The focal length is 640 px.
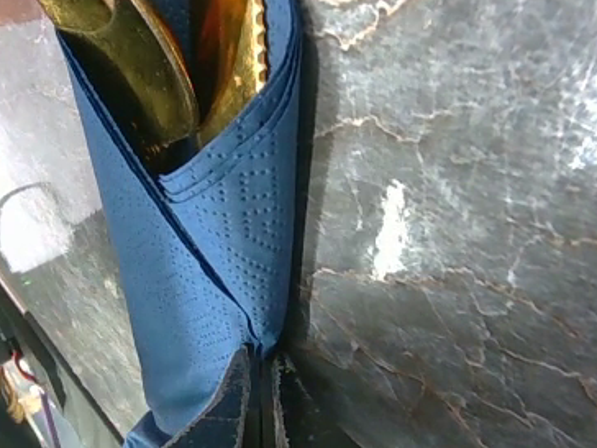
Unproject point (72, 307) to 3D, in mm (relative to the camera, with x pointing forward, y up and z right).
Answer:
(318, -42, -114)

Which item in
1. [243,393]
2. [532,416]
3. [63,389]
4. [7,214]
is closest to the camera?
[532,416]

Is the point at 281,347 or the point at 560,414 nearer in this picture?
the point at 560,414

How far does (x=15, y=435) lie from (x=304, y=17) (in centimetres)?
15.3

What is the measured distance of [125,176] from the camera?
0.448ft

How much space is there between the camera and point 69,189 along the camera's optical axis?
227 mm

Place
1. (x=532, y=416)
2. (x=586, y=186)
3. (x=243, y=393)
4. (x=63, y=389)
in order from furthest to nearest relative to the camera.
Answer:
(x=63, y=389), (x=243, y=393), (x=532, y=416), (x=586, y=186)

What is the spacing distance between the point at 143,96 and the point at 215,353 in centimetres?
6.2

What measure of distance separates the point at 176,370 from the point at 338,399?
0.055 meters

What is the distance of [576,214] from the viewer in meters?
0.072

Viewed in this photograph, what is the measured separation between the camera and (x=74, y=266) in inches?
10.80

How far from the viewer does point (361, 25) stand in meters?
0.085

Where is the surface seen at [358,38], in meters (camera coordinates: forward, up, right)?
(0.086, 0.024, 0.008)

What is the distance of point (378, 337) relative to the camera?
0.370 ft

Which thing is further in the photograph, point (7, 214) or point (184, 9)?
point (7, 214)

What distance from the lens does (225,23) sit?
4.08 inches

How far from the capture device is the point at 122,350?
274 mm

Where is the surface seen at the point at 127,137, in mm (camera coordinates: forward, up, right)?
(132, 18, -35)

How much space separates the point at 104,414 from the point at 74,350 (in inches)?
2.22

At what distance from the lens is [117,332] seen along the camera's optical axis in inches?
10.47

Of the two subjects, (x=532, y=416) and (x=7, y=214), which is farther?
(x=7, y=214)

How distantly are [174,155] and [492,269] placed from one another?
7.1 centimetres
